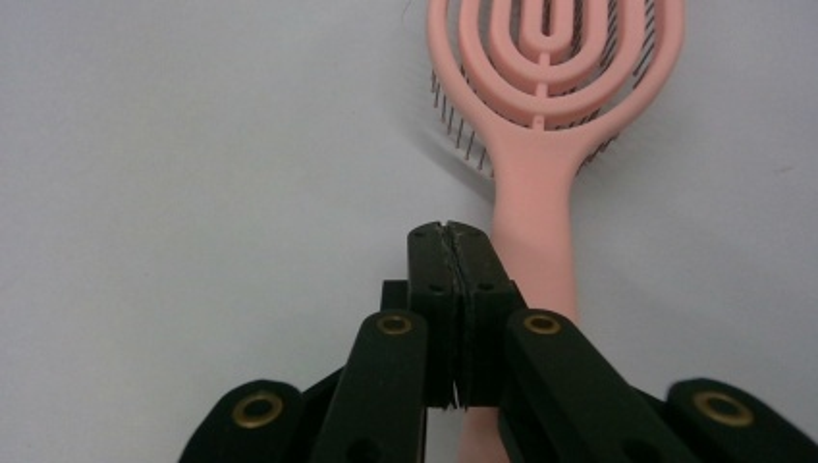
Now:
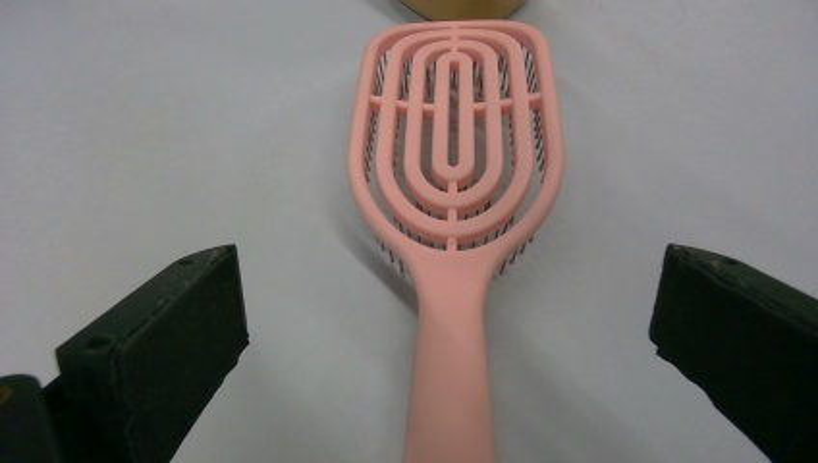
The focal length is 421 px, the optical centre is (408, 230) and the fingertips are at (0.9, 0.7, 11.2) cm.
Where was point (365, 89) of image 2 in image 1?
out of view
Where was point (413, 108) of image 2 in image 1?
out of view
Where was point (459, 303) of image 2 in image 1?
[548, 182]
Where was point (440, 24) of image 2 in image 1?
out of view
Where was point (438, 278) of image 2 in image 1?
[522, 156]
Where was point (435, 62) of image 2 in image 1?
out of view
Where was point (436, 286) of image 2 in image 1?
[519, 163]
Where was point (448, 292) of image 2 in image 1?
[534, 171]
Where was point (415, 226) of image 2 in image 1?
[499, 98]
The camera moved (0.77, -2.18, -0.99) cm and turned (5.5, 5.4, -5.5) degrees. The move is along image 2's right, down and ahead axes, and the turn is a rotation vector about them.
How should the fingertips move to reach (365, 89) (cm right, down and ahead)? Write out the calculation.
In image 1: out of view, so can't triangulate
Depth ≈ 15.7 cm
Right of the camera = (x − centre x) × depth ÷ focal length = (365 − 408) × 15.7 ÷ 421 = -1.6 cm
Down from the camera = (y − centre y) × depth ÷ focal length = (89 − 230) × 15.7 ÷ 421 = -5.3 cm
Offset = (right, down, depth) − fingertips = (-1.6, -5.3, 15.7) − (0.9, 0.7, 11.2) = (-2.5, -6.0, 4.5) cm
Would closing now pinch that exact spot? no
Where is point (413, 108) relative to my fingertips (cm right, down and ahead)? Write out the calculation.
In image 1: out of view, so can't triangulate
Depth ≈ 15.2 cm
Right of the camera = (x − centre x) × depth ÷ focal length = (413 − 408) × 15.2 ÷ 421 = 0.2 cm
Down from the camera = (y − centre y) × depth ÷ focal length = (108 − 230) × 15.2 ÷ 421 = -4.4 cm
Offset = (right, down, depth) − fingertips = (0.2, -4.4, 15.2) − (0.9, 0.7, 11.2) = (-0.7, -5.1, 4.0) cm
Would closing now pinch that exact spot? no
